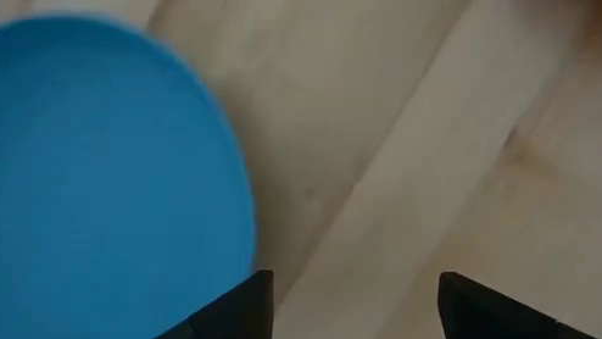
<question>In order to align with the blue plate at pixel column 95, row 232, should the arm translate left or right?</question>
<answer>Left</answer>
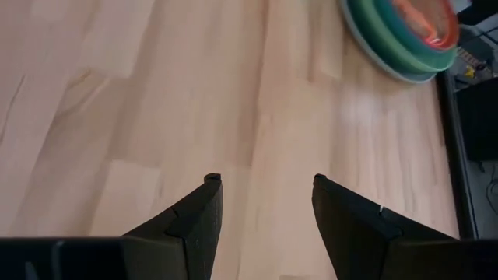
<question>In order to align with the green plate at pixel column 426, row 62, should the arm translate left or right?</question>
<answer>Right</answer>
